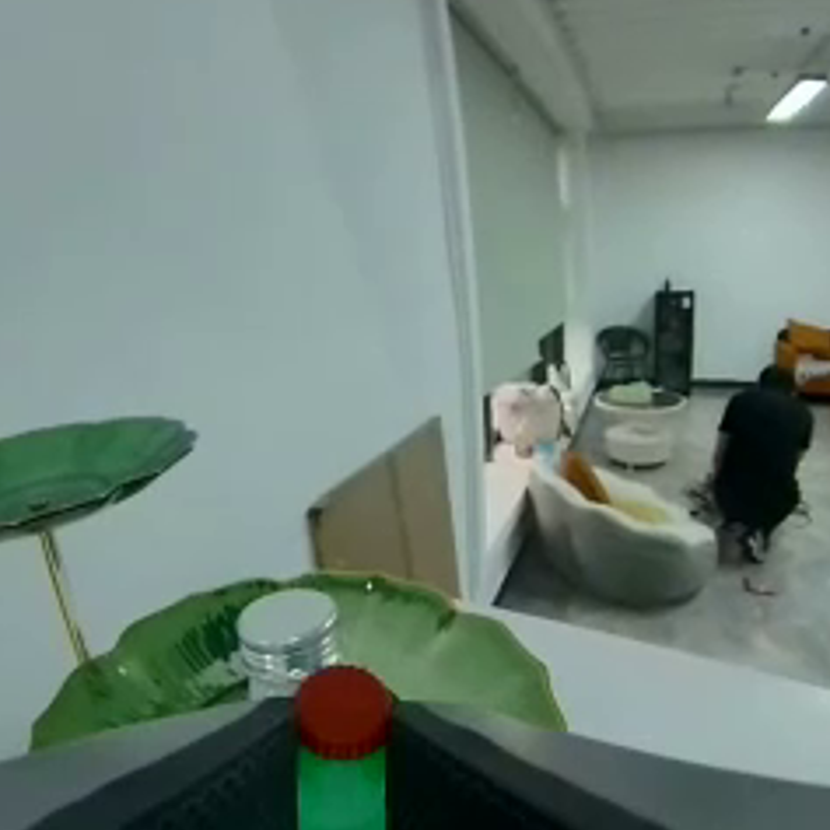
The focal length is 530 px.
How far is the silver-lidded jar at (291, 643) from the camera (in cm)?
16.7
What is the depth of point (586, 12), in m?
2.513
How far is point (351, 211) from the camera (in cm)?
100.5
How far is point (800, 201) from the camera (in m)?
3.938
